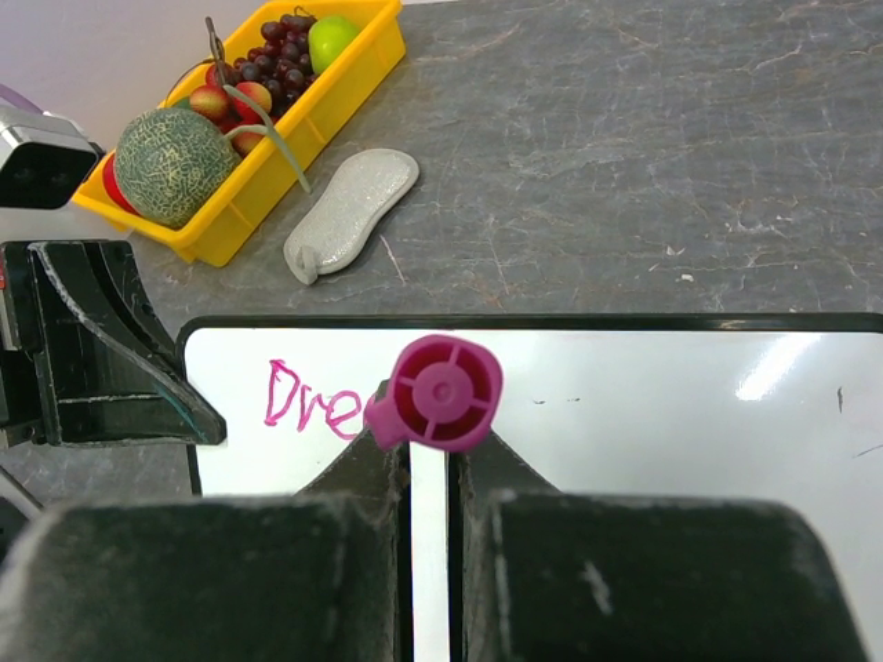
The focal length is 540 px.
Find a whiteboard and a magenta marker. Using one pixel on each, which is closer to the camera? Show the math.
Whiteboard: at (759, 414), depth ≈ 17.2 cm
Magenta marker: at (439, 403), depth ≈ 8.2 cm
Comparison: 8.2 < 17.2
Answer: magenta marker
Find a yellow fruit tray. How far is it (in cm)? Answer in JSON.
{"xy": [222, 226], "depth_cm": 51.5}
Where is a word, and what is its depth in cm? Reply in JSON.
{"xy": [341, 407], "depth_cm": 23.2}
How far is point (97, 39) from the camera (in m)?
0.63
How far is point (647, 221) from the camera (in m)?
0.40
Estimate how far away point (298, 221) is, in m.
0.54
